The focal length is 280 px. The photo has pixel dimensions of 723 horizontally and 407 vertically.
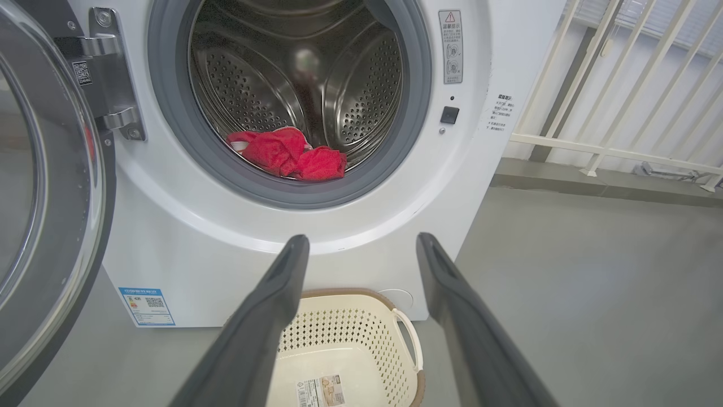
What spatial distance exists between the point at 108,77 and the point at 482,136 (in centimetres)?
43.2

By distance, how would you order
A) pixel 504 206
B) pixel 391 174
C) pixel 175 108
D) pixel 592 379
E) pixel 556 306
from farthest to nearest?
pixel 504 206 → pixel 556 306 → pixel 592 379 → pixel 391 174 → pixel 175 108

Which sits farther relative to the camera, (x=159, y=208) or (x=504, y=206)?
(x=504, y=206)

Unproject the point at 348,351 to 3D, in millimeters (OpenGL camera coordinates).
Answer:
(-24, -288, -514)

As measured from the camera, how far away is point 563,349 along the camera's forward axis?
59.2 cm

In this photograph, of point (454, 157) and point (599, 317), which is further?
point (599, 317)

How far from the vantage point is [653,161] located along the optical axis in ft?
4.743

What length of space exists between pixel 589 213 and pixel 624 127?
627 millimetres

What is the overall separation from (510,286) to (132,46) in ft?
2.910

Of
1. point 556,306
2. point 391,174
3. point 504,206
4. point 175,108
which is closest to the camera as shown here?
point 175,108

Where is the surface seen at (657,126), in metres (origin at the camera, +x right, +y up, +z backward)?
(1.555, 0.381, -1.354)

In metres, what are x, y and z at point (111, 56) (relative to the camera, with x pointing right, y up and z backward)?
(-0.251, 0.143, -0.260)

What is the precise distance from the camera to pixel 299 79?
0.587 meters

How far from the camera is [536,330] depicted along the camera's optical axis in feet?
2.057

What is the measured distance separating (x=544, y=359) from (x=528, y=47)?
0.609 meters

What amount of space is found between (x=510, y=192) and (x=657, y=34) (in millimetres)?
946

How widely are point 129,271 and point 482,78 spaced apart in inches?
22.47

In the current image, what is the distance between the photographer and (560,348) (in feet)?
1.946

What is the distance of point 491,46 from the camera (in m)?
0.307

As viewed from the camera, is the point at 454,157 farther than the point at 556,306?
No

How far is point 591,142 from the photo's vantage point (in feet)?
4.668

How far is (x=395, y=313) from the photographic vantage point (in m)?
0.450

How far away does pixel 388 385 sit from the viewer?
448 millimetres
